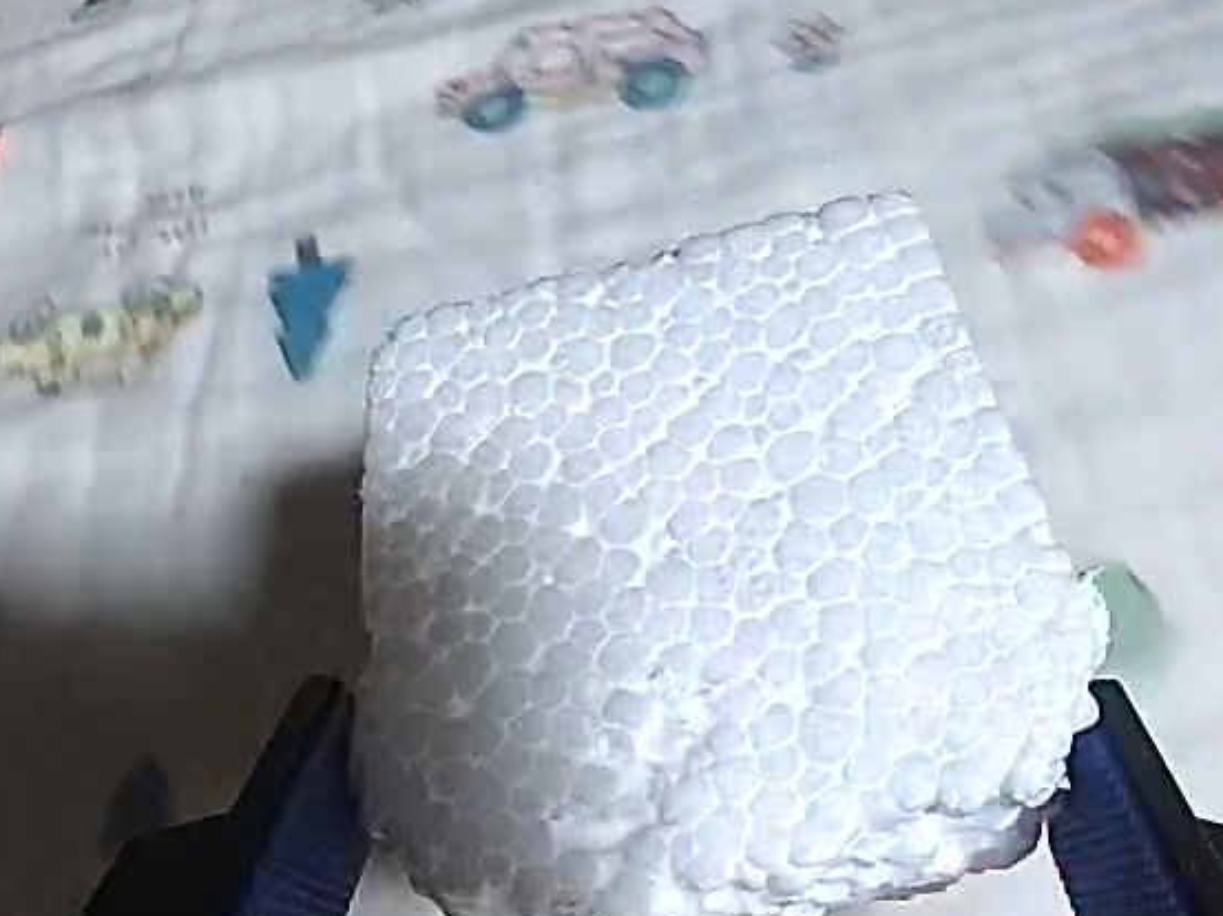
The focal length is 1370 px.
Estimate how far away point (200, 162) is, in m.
0.275
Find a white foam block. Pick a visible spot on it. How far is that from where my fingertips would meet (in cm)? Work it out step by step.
Where the fingertips would meet: pixel (723, 734), depth ≈ 12.9 cm
White foam block: pixel (724, 569), depth ≈ 11.0 cm
Forward = object depth - fingertip depth = 11.0 - 12.9 = -1.9 cm
Right of the fingertips ≈ 0.0 cm
Down from the fingertips ≈ -1.9 cm
Straight-line distance = √(forward² + right² + down²) = √((-1.9)² + 0.0² + (-1.9)²) = 2.7 cm
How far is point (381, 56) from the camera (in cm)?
28.0
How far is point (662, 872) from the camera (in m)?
0.098
